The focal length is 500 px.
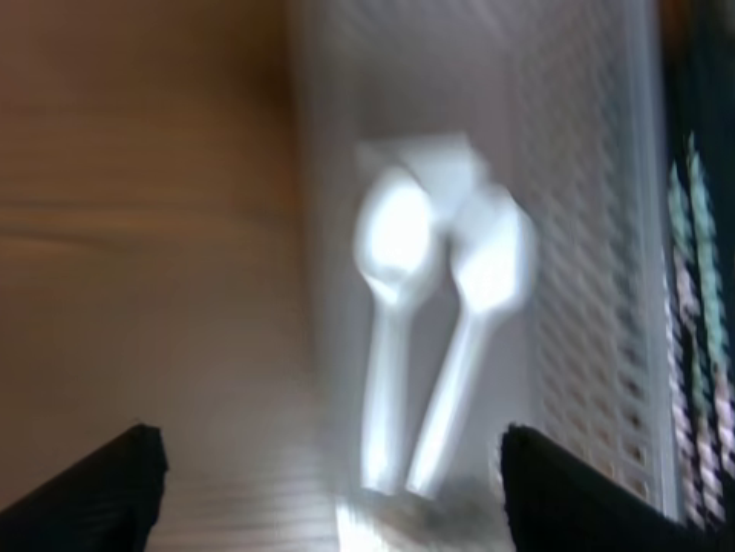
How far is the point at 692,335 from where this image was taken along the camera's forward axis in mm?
292

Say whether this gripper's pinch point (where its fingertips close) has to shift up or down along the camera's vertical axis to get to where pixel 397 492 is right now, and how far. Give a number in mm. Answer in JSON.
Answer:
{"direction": "down", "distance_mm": 87}

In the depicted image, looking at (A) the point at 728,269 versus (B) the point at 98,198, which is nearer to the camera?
(B) the point at 98,198

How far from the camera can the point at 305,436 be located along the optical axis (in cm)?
27.1

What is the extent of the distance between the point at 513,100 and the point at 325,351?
171 millimetres

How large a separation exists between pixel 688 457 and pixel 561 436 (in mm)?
76

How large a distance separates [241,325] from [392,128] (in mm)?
135

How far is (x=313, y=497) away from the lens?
272mm

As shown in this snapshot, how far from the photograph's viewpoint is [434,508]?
28.1cm

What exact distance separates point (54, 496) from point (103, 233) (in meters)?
0.221

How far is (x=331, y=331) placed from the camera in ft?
0.890

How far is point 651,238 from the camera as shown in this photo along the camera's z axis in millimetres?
289

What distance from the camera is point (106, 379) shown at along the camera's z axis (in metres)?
0.256

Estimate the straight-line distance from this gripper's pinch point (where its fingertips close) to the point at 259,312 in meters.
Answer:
0.179

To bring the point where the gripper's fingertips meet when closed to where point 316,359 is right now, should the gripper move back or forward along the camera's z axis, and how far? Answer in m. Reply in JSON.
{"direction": "forward", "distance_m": 0.176}

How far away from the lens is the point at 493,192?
279 millimetres

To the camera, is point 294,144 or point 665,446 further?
point 665,446

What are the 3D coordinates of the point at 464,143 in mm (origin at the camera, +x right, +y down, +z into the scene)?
(52, -72, 276)

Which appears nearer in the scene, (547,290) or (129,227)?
(129,227)

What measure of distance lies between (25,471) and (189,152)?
193 mm

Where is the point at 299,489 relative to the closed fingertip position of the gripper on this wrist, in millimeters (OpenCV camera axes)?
(-29, 84, 176)

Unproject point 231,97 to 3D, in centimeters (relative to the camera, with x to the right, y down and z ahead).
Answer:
(-7.3, -9.6, 26.2)

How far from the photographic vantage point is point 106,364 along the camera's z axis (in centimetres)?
25.5

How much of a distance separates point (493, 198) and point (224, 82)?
15.9 centimetres

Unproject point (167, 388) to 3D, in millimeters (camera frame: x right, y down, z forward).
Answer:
(-108, 61, 260)
